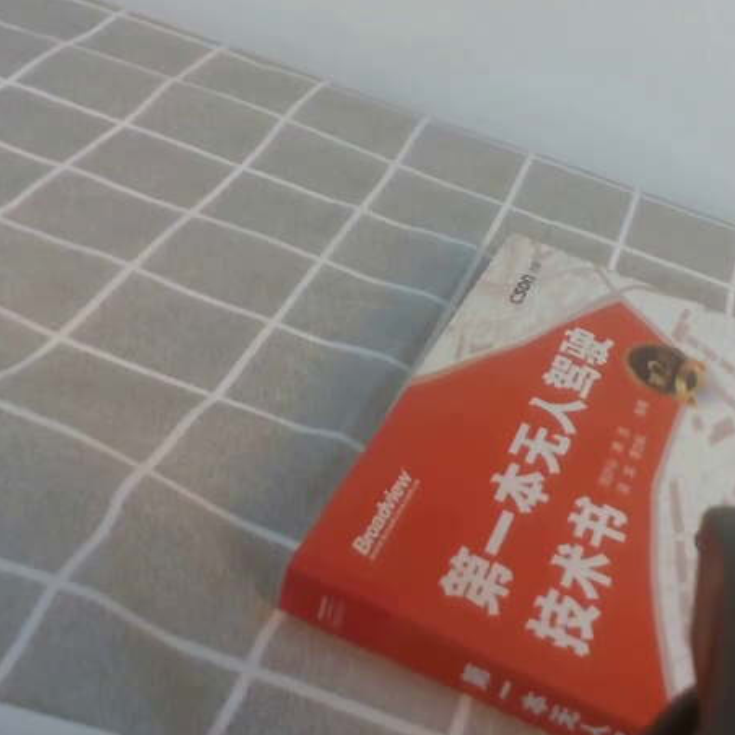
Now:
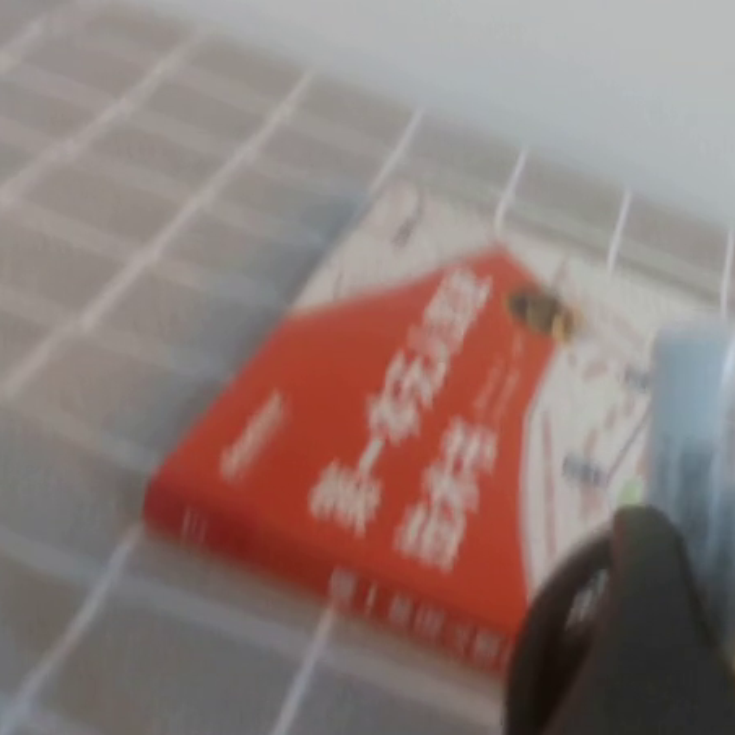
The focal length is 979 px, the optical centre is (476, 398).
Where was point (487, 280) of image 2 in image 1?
[606, 338]
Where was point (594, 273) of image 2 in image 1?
[714, 327]
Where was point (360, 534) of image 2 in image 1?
[493, 622]
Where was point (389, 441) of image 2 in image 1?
[517, 518]
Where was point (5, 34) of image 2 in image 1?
[130, 95]
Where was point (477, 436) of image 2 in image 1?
[605, 509]
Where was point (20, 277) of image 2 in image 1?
[155, 348]
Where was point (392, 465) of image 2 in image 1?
[521, 545]
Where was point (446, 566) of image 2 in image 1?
[581, 656]
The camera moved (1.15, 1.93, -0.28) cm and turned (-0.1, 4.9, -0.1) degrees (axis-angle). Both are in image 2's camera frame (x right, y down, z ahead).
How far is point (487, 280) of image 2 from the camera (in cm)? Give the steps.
In image 1: (606, 338)
Lens distortion: small
Without the rotation = (606, 338) rotated by (0.1, -4.9, 0.1) degrees = (522, 337)
Parallax in y = 337 - 280 = 57 px
Pixels from centre = 337 - 398 = -61 px
Depth = (focal length * move down - pixels from centre * move ahead) / parallax = (979 * 1.93 - (-61) * (-0.28)) / 57 = (1889.47 - 17.08) / 57 = 1872.39 / 57 = 32.8 cm
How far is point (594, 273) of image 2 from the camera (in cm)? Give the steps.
In image 1: (714, 327)
Lens distortion: small
Without the rotation = (714, 327) rotated by (0.1, -4.9, 0.1) degrees = (627, 327)
Parallax in y = 327 - 273 = 54 px
Pixels from centre = 327 - 398 = -71 px
Depth = (focal length * move down - pixels from centre * move ahead) / parallax = (979 * 1.93 - (-71) * (-0.28)) / 54 = (1889.47 - 19.88) / 54 = 1869.59 / 54 = 34.6 cm
